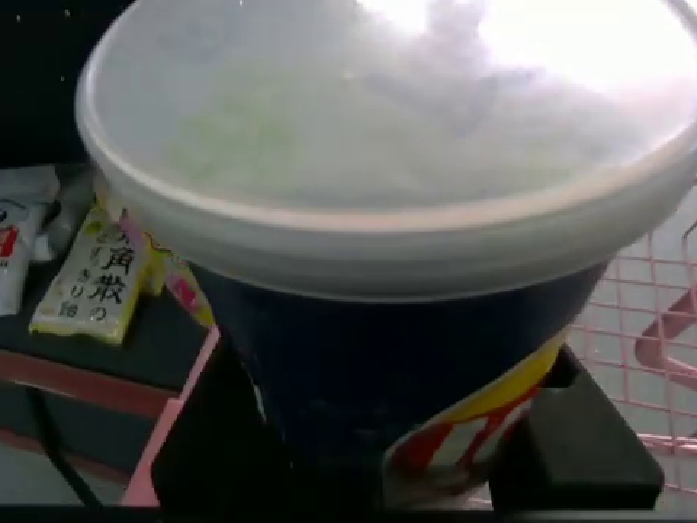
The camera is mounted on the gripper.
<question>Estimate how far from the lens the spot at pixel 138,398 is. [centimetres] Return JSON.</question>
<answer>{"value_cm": 47}</answer>
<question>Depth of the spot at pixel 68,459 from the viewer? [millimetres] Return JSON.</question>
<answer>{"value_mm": 877}</answer>
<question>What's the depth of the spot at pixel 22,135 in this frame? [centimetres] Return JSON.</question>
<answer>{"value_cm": 68}</answer>
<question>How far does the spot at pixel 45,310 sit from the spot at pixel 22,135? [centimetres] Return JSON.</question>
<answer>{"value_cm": 32}</answer>
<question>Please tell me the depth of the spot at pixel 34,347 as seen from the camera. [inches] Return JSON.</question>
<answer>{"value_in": 20}</answer>
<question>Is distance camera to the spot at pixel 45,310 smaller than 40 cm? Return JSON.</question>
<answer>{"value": false}</answer>
